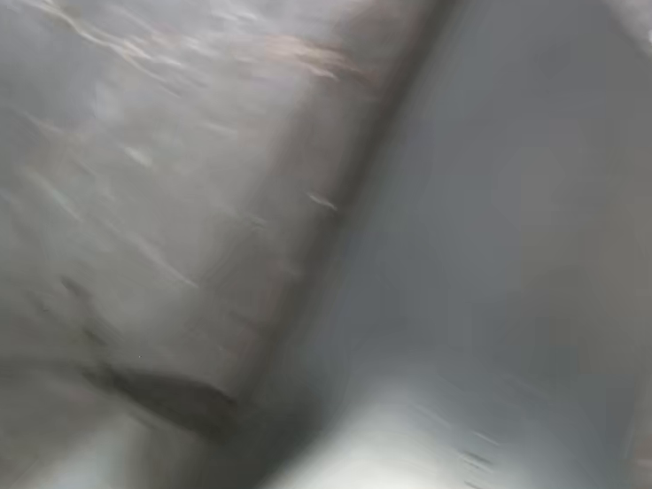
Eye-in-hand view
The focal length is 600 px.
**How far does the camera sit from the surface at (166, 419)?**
The depth is 137 millimetres.

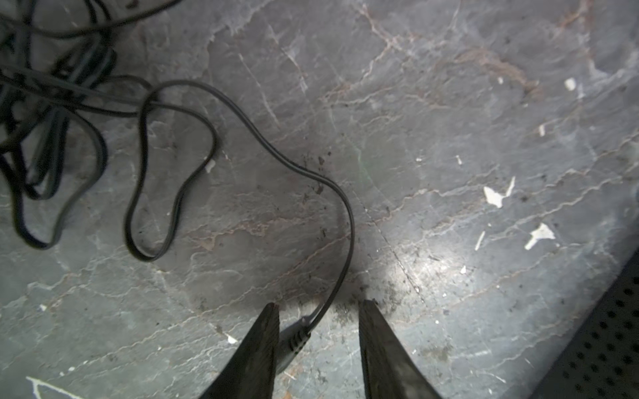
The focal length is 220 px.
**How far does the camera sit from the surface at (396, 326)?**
The depth is 100 millimetres.

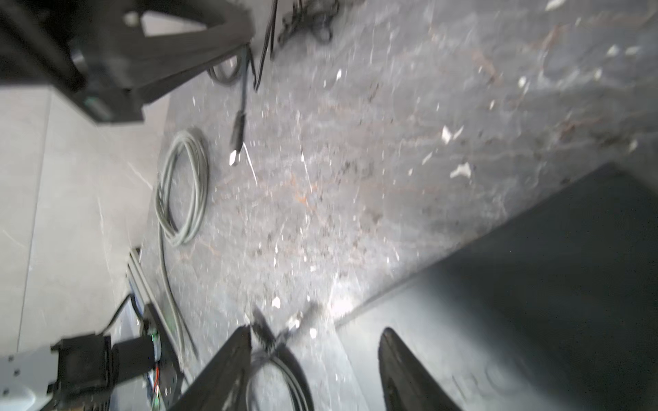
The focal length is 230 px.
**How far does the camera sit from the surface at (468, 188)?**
The depth is 139 millimetres.

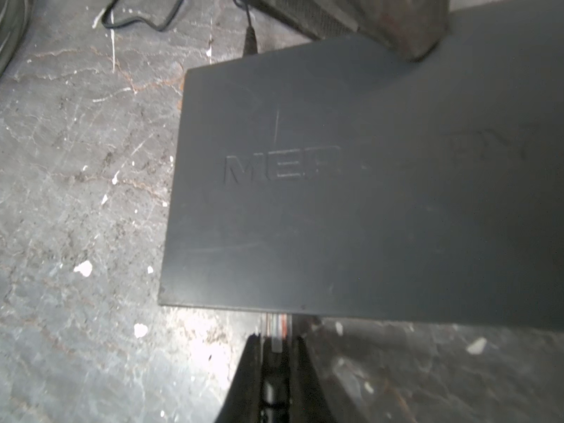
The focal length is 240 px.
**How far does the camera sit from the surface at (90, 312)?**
The depth is 128 millimetres.

